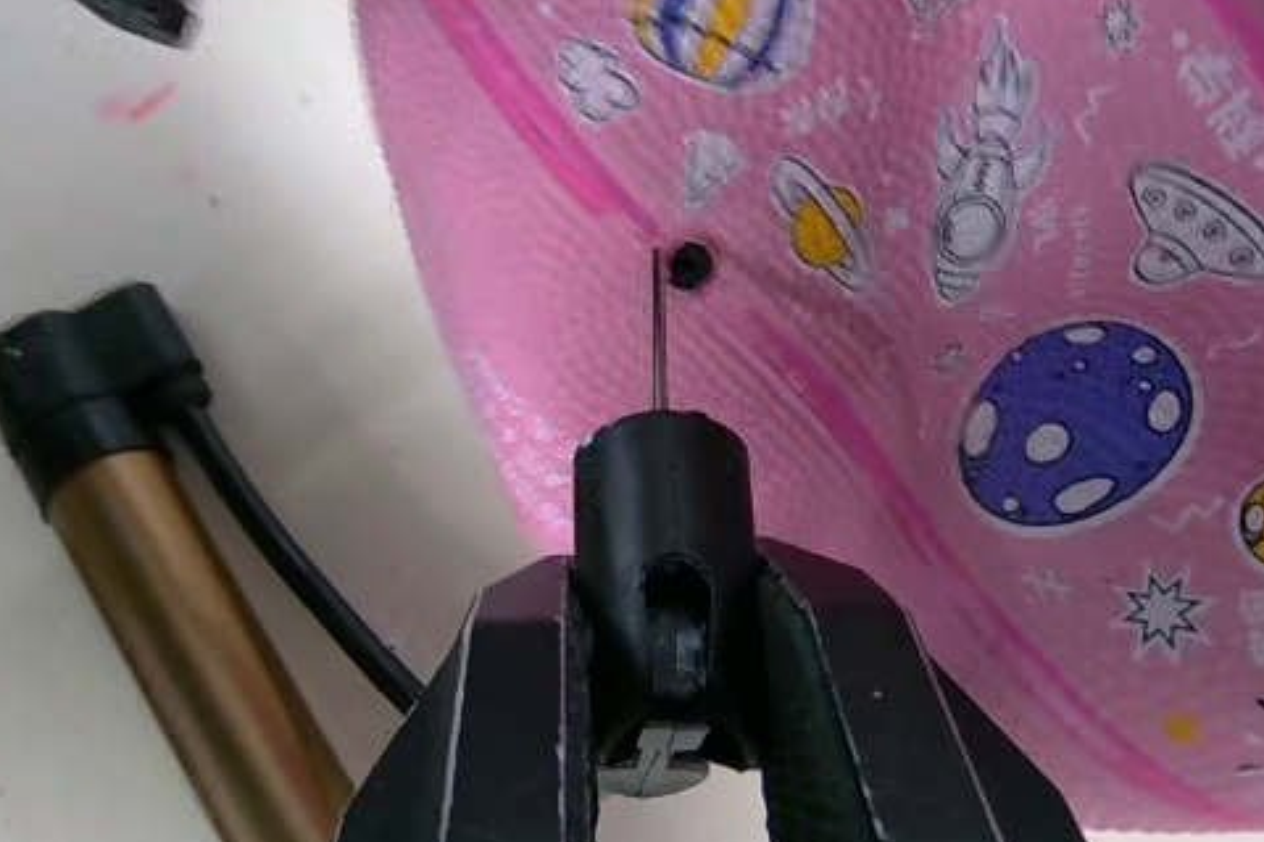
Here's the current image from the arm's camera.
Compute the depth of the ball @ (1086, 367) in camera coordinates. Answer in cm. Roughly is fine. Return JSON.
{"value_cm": 11}
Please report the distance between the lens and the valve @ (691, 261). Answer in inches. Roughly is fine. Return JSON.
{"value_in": 5}
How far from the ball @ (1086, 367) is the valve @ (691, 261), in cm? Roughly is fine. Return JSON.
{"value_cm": 5}
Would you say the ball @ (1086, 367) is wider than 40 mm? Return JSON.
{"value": false}
